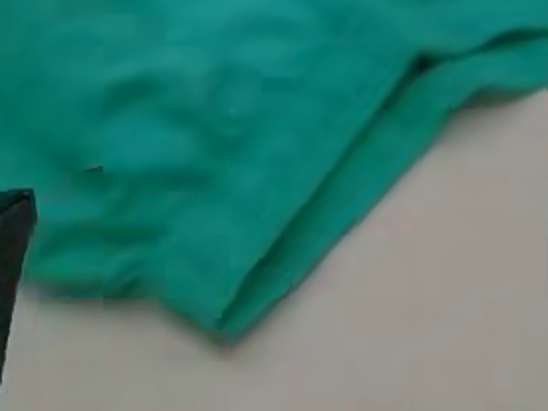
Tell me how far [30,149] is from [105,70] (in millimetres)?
33

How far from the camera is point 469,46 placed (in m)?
0.278

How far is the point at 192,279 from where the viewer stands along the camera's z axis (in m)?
0.190

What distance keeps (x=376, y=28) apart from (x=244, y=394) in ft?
0.473

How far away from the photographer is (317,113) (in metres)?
0.234

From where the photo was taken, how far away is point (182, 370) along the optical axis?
0.173m

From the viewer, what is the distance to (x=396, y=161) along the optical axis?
0.235 metres

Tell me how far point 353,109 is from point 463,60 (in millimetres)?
58

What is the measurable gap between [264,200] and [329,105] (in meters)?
0.044

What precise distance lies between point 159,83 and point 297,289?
0.236 feet

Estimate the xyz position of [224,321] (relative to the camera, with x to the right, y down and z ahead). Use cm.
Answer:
(-1.2, 2.7, 18.7)

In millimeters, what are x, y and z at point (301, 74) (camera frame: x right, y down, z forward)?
(9, -41, 243)

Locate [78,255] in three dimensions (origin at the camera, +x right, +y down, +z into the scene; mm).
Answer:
(-48, 12, 189)

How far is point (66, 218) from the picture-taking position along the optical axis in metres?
0.194

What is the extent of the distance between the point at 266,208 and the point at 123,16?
8.3 centimetres

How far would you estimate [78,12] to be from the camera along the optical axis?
23.7cm

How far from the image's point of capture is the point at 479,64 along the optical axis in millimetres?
274

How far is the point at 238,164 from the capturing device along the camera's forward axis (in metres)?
0.215
